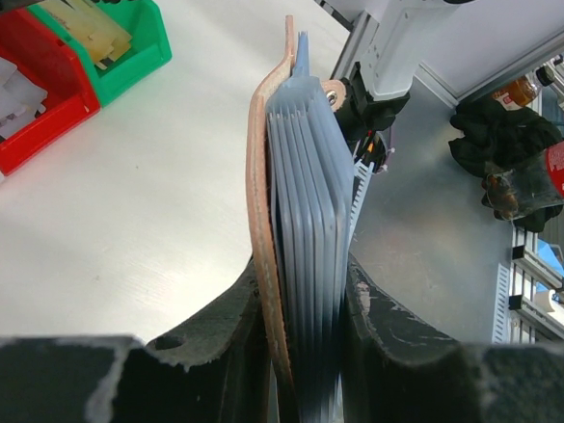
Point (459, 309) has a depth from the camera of 697 millimetres.
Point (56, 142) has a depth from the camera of 464 millimetres.
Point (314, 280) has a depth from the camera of 91 millimetres.
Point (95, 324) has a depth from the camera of 430 millimetres.
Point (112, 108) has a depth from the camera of 506 millimetres.
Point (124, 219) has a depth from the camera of 474 millimetres.
